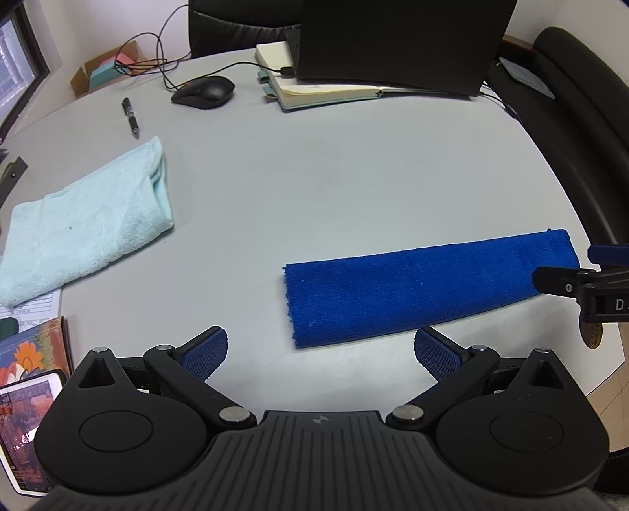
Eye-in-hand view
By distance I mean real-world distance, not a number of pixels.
The distance separating pixel (524, 109) and pixel (378, 272) is roughly 1.561 meters.
Comparing pixel (180, 110) and pixel (524, 109), the more distant object is pixel (524, 109).
Measured point to point, pixel (180, 110) and pixel (376, 46) are 0.298 meters apart.
The actual distance between pixel (217, 120) and pixel (493, 290) is close to 0.396 meters.
The range offset of pixel (376, 46) beyond pixel (493, 290) is 0.069 meters.
The z-distance from the camera to pixel (217, 120) is 0.358 meters.
In camera coordinates, pixel (183, 139) has a depth of 0.341 meters.
The image puts pixel (378, 272) at a depth of 0.251 meters.
